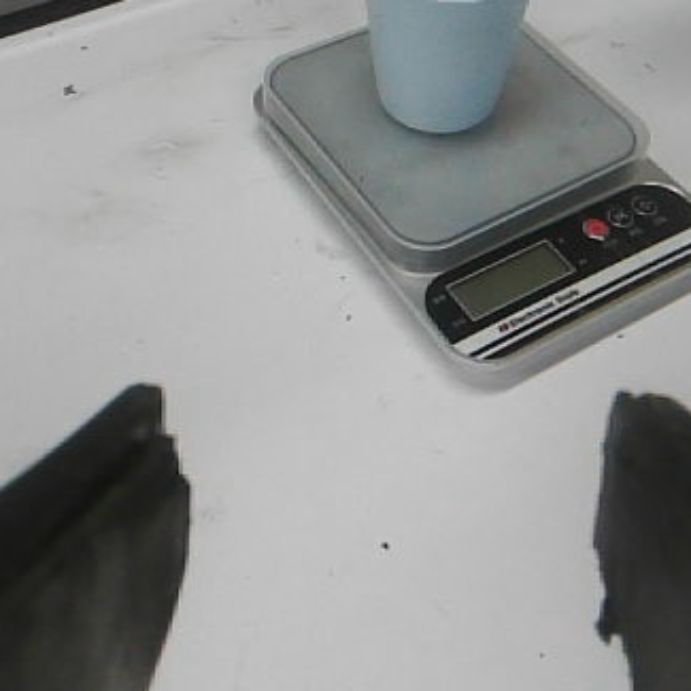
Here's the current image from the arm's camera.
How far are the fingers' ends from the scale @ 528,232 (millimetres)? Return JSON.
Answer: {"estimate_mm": 348}
